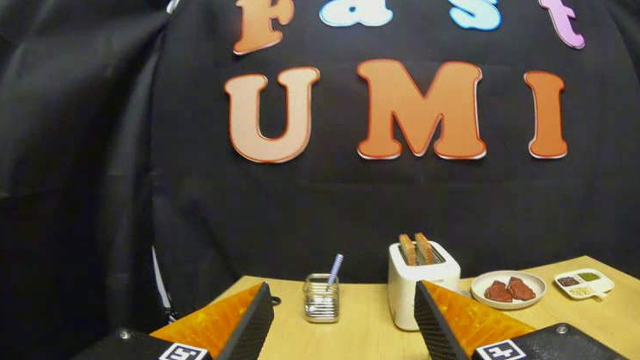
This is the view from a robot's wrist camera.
**Does the white toaster at (403,289) lie beyond 30 in of the camera? (Y/N)**
N.

**For this image, determine the depth of the plate at (508,290).**
21.1 in.

**How far off is pixel (507,188) from whoever took this picture?**
26.4 in.

**Estimate depth: pixel (535,248).**
26.1 in.

**Is pixel (412,313) further away from the camera than pixel (272,163)? (Y/N)**
N.

**From where this photo was taken, how far away is pixel (355,94)?**
28.5 in.

**depth of pixel (245,71)**
31.4 in.

**Say how far the white toaster at (403,289) is from the plate at (508,290).**
12.9 in.

